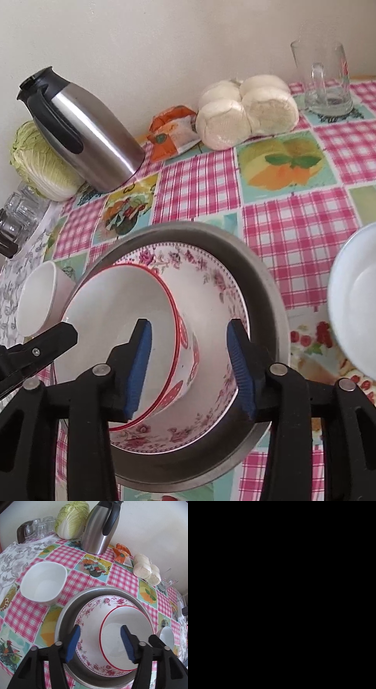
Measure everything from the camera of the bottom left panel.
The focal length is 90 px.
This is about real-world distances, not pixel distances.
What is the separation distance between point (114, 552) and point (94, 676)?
1.440ft

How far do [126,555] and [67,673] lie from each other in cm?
45.6

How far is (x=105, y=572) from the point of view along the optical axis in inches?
12.39

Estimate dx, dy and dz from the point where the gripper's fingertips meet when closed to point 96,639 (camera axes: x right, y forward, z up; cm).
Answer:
(-0.2, 4.9, -5.0)

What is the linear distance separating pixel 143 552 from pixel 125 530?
0.177 meters

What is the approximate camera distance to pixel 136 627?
0.160m

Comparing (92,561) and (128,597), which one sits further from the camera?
(92,561)

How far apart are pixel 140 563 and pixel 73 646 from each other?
36.5 centimetres

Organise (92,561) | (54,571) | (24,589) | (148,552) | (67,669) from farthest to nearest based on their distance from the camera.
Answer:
(148,552), (92,561), (54,571), (24,589), (67,669)

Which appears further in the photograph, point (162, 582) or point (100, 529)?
point (162, 582)

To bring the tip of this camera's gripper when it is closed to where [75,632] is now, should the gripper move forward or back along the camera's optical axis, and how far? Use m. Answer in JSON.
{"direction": "back", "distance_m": 0.030}

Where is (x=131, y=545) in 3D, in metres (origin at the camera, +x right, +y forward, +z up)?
(0.214, 0.434, 0.301)

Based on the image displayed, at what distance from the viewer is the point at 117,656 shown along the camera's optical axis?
158mm

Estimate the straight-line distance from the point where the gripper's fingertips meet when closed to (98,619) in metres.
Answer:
0.073

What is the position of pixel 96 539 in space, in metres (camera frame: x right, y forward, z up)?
(0.005, 0.301, 0.219)

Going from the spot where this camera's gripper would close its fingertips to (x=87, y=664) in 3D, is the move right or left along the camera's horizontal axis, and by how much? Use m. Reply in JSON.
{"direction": "left", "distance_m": 0.022}

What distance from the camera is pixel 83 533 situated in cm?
30.8

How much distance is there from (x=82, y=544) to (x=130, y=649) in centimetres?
39.4

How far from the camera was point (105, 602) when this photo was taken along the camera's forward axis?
206 mm

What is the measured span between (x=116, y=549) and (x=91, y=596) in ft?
0.984

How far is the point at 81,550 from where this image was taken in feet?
1.176

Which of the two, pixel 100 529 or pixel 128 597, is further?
pixel 100 529

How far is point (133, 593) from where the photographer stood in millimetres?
306

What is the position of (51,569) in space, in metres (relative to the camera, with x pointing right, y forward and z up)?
(-0.113, 0.211, 0.069)

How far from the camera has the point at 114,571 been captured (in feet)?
1.076

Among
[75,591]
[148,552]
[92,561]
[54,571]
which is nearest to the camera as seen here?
[54,571]

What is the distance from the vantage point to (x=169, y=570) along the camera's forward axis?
0.318m
